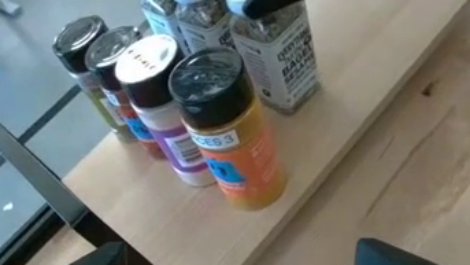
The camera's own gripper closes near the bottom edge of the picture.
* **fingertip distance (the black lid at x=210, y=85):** 145mm
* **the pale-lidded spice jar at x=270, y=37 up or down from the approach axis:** Up
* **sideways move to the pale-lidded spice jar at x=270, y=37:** Right: 37mm
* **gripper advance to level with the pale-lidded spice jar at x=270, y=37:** 206mm
